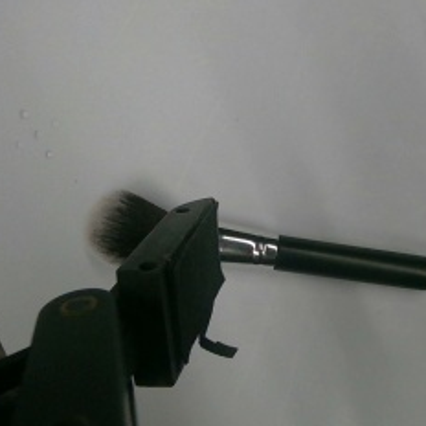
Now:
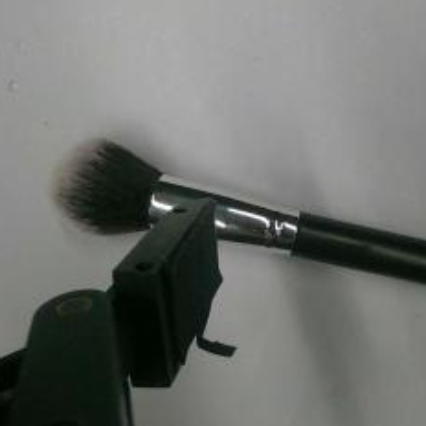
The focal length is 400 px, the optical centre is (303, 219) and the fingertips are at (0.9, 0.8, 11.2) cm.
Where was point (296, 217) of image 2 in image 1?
[276, 239]
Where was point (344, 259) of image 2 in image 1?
[324, 271]
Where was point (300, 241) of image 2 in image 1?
[281, 257]
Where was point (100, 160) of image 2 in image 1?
[123, 207]
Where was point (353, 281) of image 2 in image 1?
[335, 290]
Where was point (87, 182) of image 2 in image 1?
[114, 224]
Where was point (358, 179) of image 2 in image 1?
[328, 207]
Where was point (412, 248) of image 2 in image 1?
[387, 259]
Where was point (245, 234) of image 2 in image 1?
[236, 254]
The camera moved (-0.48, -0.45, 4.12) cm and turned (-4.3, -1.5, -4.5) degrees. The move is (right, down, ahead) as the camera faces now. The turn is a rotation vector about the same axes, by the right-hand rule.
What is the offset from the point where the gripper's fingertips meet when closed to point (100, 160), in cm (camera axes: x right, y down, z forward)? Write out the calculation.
Same point in image 1: (123, 207)
Lens distortion: small
With the camera's turn undone = (123, 207) rotated by (4.3, 1.5, 4.5) degrees = (137, 164)
Shift in x = 137 - 100 = 37 px
Pixels from centre = 137 - 303 = -166 px
Depth = (focal length × move right - pixels from centre × move ahead) / shift = (400 × (-0.48) - (-166) × 4.12) / 37 = (-192 - (-683.92)) / 37 = 491.92 / 37 = 13.3 cm
Right of the camera = (x - centre x) × depth / focal length = (100 - 303) × 13.3 / 400 = -6.7 cm
Down from the camera = (y - centre y) × depth / focal length = (160 - 219) × 13.3 / 400 = -2.0 cm
Offset = (right, down, depth) - fingertips = (-6.7, -2.0, 13.3) - (0.9, 0.8, 11.2) = (-7.6, -2.8, 2.1) cm
Between the fingers? no
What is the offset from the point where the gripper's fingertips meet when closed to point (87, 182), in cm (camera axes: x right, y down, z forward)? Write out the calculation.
Same point in image 1: (114, 224)
Lens distortion: small
With the camera's turn undone = (114, 224) rotated by (4.3, 1.5, 4.5) degrees = (127, 180)
Shift in x = 127 - 87 = 40 px
Pixels from centre = 127 - 303 = -176 px
Depth = (focal length × move right - pixels from centre × move ahead) / shift = (400 × (-0.48) - (-176) × 4.12) / 40 = (-192 - (-725.12)) / 40 = 533.12 / 40 = 13.3 cm
Right of the camera = (x - centre x) × depth / focal length = (87 - 303) × 13.3 / 400 = -7.2 cm
Down from the camera = (y - centre y) × depth / focal length = (182 - 219) × 13.3 / 400 = -1.2 cm
Offset = (right, down, depth) - fingertips = (-7.2, -1.2, 13.3) - (0.9, 0.8, 11.2) = (-8.1, -2.0, 2.1) cm
Between the fingers? no
